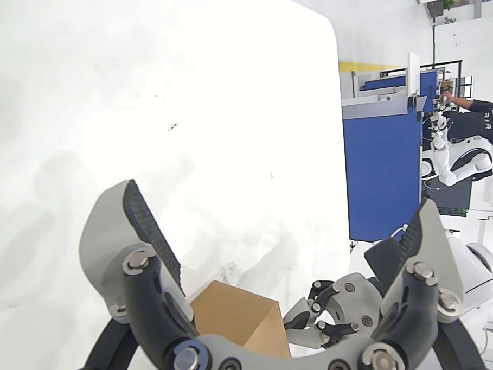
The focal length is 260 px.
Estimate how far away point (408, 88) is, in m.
1.811
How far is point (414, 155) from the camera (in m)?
1.014
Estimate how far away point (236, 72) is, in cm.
28.9
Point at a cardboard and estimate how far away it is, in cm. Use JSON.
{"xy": [250, 320], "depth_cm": 22.1}
